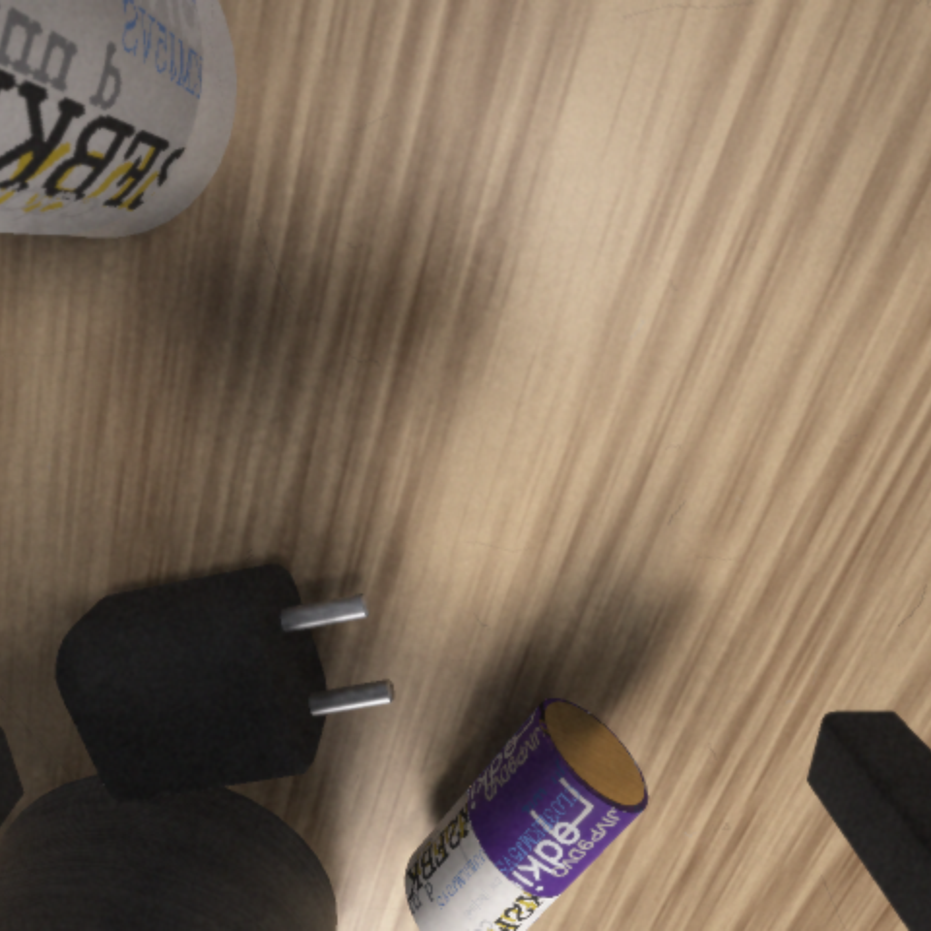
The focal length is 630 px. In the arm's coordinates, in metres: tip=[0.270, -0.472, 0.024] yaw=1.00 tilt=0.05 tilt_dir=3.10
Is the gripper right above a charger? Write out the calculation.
Charger: at (204, 681)
Spot straight below the gripper: (424, 588)
Error right in the image ≈ -0.035 m
Error up in the image ≈ -0.002 m
Image right, in the arm's axes = (cos(yaw), sin(yaw)) = (cos(1.00), sin(1.00)) = (0.540, 0.841)
Image up, in the arm's axes = (-sin(yaw), cos(yaw)) = (-0.841, 0.540)
Move = error right · image right + error up · image up = -0.035 · (0.540, 0.841) + (-0.002) · (-0.841, 0.540) = (-0.017, -0.031) m
Goal = tip + move = (0.270, -0.472) + (-0.017, -0.031) = (0.253, -0.503) m
Distance to move = √((-0.017)² + (-0.031)²) = 0.035 m
Lined up (within 0.02 m)? 0.035 ≥ 0.02, so no
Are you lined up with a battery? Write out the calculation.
Battery: at (526, 825)
Spot straight below the gripper: (424, 588)
Error right in the image ≈ 0.020 m
Error up in the image ≈ -0.036 m
Image right, in the arm's axes = (cos(yaw), sin(yaw)) = (cos(1.00), sin(1.00)) = (0.540, 0.841)
Image up, in the arm's axes = (-sin(yaw), cos(yaw)) = (-0.841, 0.540)
Move = error right · image right + error up · image up = 0.020 · (0.540, 0.841) + (-0.036) · (-0.841, 0.540) = (0.041, -0.003) m
Goal = tip + move = (0.270, -0.472) + (0.041, -0.003) = (0.311, -0.475) m
Distance to move = √(0.041² + (-0.003)²) = 0.041 m
Lined up (within 0.02 m)? 0.041 ≥ 0.02, so no
